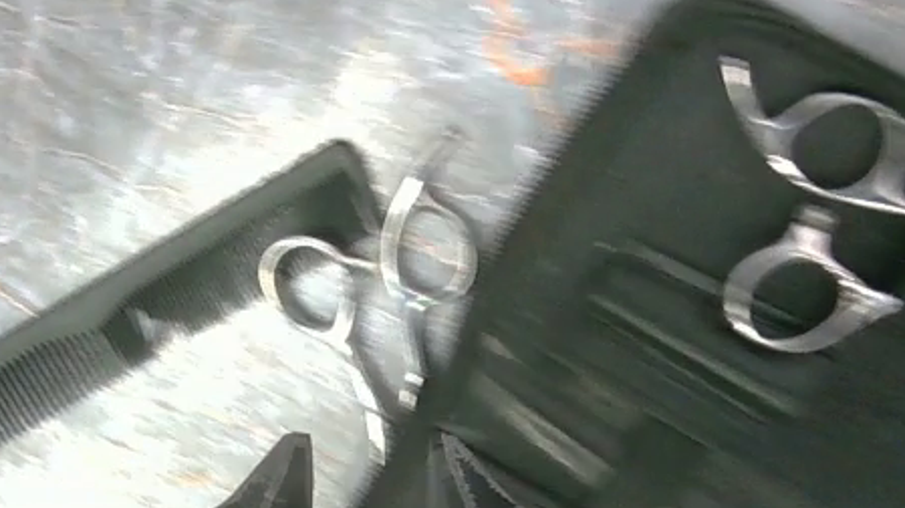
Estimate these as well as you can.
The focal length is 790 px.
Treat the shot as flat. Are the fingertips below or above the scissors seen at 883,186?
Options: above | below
below
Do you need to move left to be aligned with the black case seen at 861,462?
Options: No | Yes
No
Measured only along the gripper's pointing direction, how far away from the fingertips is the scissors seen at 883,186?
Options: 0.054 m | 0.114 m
0.054 m
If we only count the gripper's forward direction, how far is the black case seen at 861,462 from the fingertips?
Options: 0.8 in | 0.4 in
0.8 in
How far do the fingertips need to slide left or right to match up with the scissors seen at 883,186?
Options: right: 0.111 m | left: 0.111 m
right: 0.111 m
